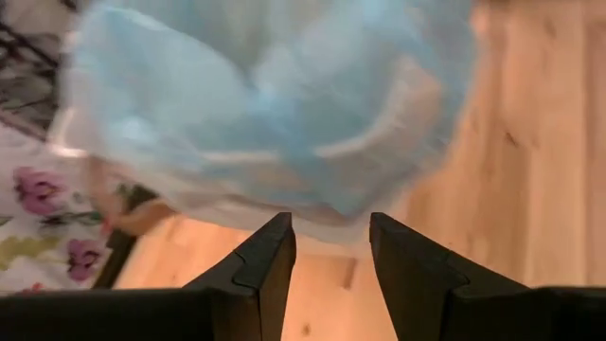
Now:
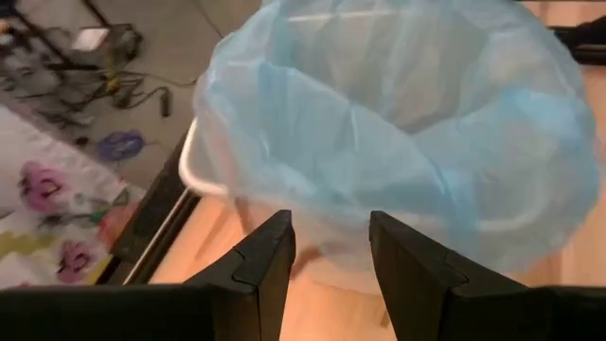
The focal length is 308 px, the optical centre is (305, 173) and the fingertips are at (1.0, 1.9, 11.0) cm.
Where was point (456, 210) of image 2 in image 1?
[290, 141]
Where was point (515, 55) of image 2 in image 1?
out of view
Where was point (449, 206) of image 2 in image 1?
[281, 137]
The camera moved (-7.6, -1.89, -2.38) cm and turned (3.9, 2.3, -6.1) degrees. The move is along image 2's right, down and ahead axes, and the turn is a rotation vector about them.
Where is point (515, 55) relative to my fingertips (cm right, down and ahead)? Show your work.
Match in image 1: out of view, so can't triangulate
Depth ≈ 20.0 cm
Right of the camera ≈ 13.9 cm
Down from the camera ≈ -7.8 cm
From the fingertips = (right, down, depth) − fingertips = (13.9, -7.8, 20.0) − (1.0, 1.9, 11.0) = (12.9, -9.7, 9.0) cm
Between the fingers? no
